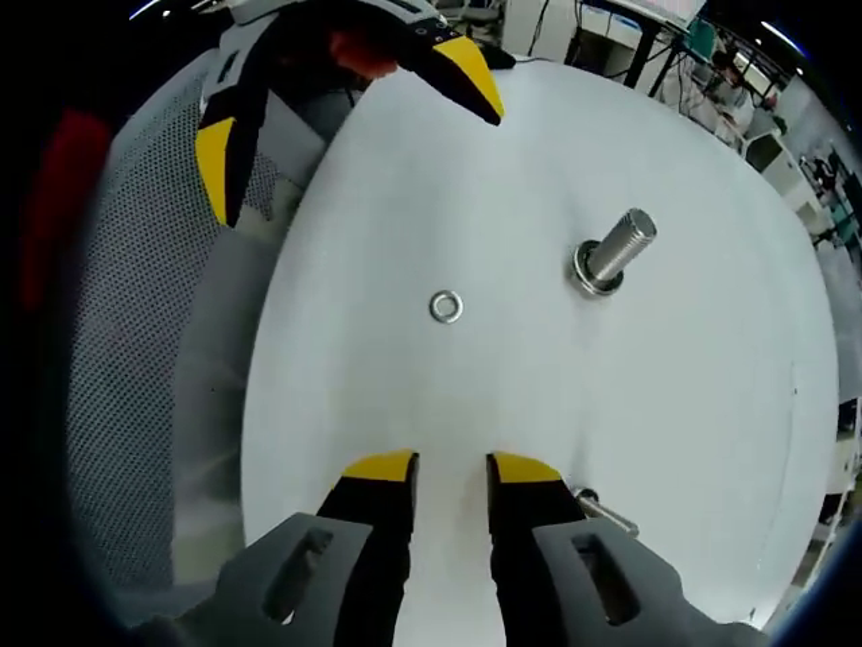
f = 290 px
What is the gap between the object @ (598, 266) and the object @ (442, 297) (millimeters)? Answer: 67
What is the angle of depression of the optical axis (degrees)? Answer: 73
